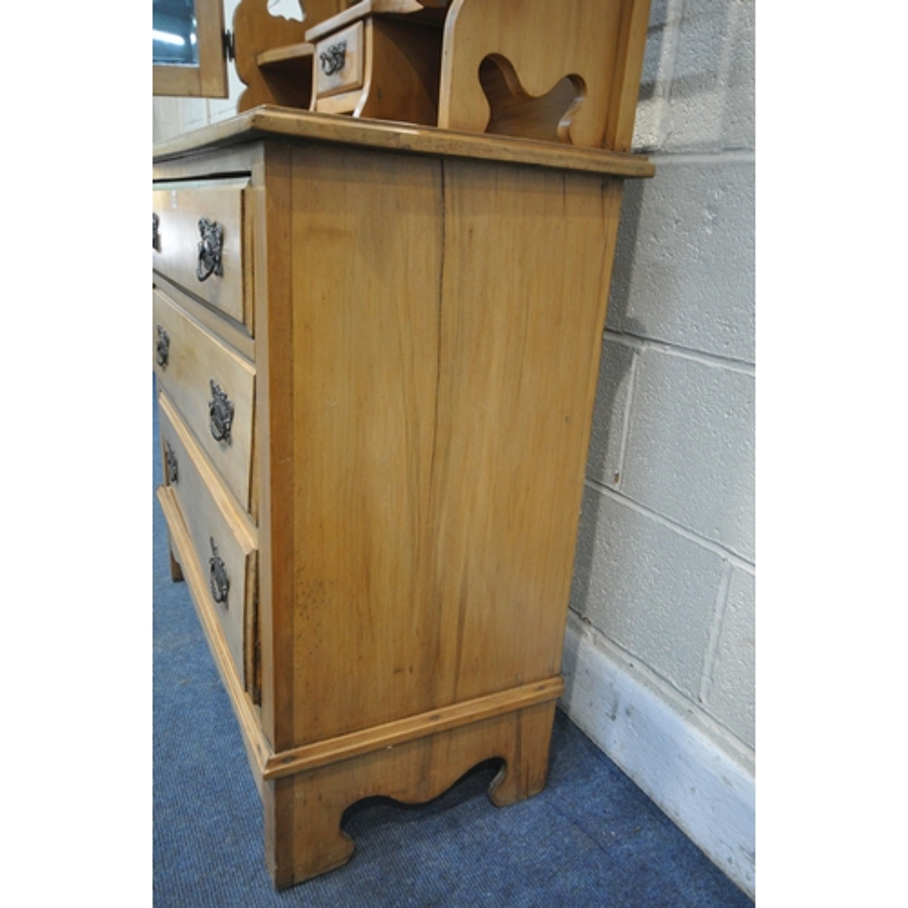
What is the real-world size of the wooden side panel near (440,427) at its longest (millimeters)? 576 mm
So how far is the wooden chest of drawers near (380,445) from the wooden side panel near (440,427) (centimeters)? 7.0 cm
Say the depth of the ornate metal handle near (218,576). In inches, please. 47.2 in
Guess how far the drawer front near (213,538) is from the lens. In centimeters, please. 123.9 cm
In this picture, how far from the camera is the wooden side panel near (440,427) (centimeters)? 107.8 cm
